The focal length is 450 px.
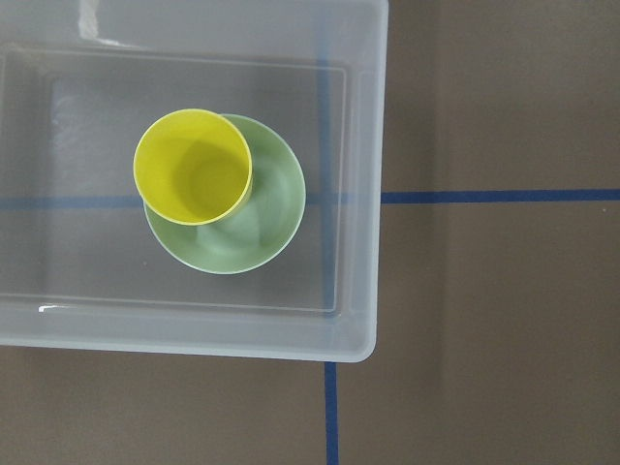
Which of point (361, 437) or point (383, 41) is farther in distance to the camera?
point (361, 437)

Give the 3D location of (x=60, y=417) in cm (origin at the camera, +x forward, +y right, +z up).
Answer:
(37.2, -20.7, -15.1)

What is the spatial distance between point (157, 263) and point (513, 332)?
30.8cm

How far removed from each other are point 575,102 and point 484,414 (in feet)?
0.92

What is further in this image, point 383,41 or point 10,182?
point 10,182

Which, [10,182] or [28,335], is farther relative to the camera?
[10,182]

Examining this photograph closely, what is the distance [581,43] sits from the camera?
0.39 metres

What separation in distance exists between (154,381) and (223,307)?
83mm

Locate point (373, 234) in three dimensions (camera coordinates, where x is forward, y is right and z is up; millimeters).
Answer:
(286, 40, 0)

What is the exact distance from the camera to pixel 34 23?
1.153 ft

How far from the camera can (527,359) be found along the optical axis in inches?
15.15

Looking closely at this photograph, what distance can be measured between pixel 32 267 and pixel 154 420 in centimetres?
16.3

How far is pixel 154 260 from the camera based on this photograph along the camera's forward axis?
0.38 metres

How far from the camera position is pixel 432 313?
0.38m

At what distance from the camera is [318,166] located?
385 mm

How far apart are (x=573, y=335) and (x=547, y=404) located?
0.06 meters

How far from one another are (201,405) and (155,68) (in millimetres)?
287

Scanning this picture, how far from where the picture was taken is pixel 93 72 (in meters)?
0.38

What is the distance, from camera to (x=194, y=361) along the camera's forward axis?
0.38m

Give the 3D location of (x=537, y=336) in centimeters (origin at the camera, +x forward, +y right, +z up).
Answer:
(38.6, 19.4, -8.7)

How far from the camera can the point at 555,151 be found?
390mm
